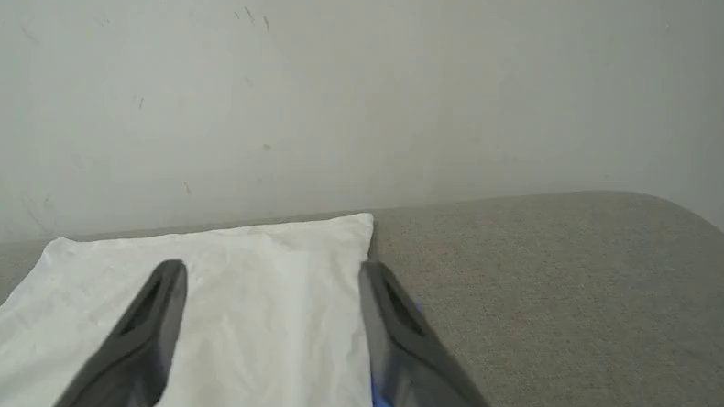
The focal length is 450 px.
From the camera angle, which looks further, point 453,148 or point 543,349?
point 453,148

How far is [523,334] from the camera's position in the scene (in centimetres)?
32.0

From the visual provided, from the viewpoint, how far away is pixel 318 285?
33.3cm

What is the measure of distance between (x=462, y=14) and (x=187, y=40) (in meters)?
0.318

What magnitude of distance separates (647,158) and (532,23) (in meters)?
0.235

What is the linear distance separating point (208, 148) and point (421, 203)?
0.988 ft

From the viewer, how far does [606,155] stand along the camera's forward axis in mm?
636

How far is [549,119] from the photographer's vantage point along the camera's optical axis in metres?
0.612

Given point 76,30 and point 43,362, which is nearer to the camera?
point 43,362

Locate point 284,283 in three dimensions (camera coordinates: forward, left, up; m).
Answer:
(0.366, 0.063, -0.066)

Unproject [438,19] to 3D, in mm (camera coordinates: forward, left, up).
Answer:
(552, -82, 204)

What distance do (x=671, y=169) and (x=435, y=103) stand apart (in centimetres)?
31.6

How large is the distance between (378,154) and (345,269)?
294 millimetres

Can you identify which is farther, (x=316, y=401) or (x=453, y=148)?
(x=453, y=148)

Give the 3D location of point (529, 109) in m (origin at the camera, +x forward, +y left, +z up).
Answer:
(0.604, -0.197, 0.111)

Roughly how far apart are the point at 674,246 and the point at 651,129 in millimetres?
252

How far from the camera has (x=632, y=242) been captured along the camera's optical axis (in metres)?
0.427

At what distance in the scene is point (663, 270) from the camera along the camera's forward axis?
38.9cm

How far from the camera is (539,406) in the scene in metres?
0.269

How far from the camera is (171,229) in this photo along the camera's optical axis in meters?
0.635

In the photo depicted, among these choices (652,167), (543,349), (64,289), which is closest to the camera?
(543,349)

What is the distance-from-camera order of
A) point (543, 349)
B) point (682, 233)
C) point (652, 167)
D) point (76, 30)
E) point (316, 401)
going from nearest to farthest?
1. point (316, 401)
2. point (543, 349)
3. point (682, 233)
4. point (76, 30)
5. point (652, 167)

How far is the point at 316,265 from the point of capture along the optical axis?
35.7 cm
